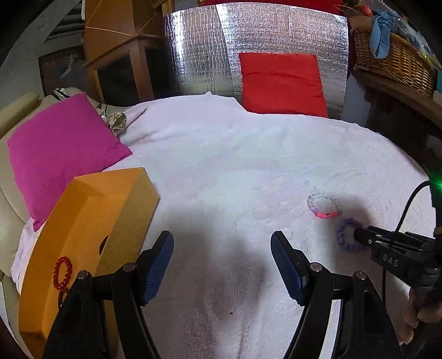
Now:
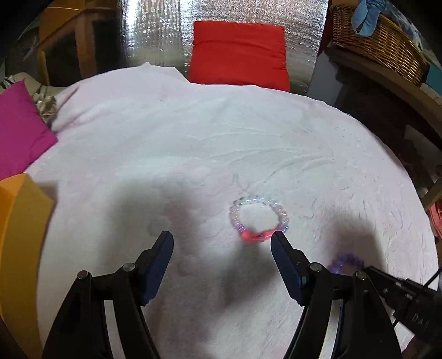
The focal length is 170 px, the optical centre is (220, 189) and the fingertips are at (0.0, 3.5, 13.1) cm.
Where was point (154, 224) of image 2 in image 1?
[257, 212]
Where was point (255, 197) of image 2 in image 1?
[320, 194]
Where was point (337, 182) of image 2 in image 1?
[370, 186]
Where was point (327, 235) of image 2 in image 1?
[365, 217]
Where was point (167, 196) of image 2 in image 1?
[262, 194]
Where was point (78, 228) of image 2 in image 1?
[189, 217]
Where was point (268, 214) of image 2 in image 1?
[330, 203]
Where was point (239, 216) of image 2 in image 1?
[313, 205]
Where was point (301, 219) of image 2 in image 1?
[349, 207]
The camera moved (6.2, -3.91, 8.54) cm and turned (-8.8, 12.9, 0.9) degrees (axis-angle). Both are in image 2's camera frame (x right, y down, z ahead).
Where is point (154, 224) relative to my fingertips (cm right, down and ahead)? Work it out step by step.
Match in image 1: (257, 212)
Lens distortion: too large to triangulate
Depth ≈ 15.1 cm
Right of the camera ≈ -6.3 cm
Down from the camera ≈ 3.4 cm
Offset = (right, down, depth) − fingertips = (-6.3, 3.4, 15.1) − (0.0, 3.5, 13.1) = (-6.3, -0.1, 2.0) cm
Between the fingers? no
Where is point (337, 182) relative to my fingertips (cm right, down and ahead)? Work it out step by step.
Match in image 1: (370, 186)
Lens distortion: too large to triangulate
Depth ≈ 19.7 cm
Right of the camera ≈ 16.3 cm
Down from the camera ≈ -1.0 cm
Offset = (right, down, depth) − fingertips = (16.3, -1.0, 19.7) − (0.0, 3.5, 13.1) = (16.3, -4.5, 6.6) cm
Between the fingers? no
